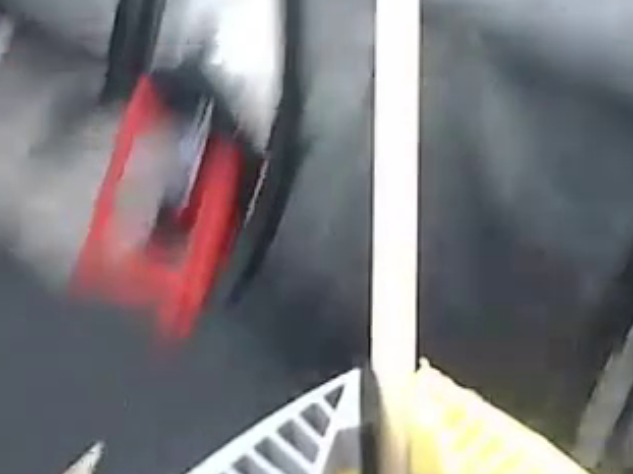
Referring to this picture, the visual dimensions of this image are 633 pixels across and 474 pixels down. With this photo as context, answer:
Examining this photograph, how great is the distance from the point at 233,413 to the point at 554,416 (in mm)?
420

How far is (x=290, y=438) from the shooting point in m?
0.116

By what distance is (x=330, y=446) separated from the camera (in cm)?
11.3

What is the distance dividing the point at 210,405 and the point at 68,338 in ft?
0.348

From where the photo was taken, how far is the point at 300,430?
0.116m

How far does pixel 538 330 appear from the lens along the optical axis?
865 millimetres

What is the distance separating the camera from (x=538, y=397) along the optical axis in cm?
90.3

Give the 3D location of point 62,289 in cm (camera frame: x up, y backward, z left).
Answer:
(-3.7, -68.2, 17.8)

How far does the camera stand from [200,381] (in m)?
0.636

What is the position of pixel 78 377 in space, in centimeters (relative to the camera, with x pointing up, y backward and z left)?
(-8.9, -61.0, 14.9)

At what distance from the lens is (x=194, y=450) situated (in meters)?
0.579

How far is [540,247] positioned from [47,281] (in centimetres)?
41.4

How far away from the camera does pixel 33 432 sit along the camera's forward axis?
1.841ft

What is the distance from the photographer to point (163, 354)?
0.650m

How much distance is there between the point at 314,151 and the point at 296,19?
0.128 meters

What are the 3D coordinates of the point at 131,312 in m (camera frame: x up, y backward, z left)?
(-0.054, -0.681, 0.131)
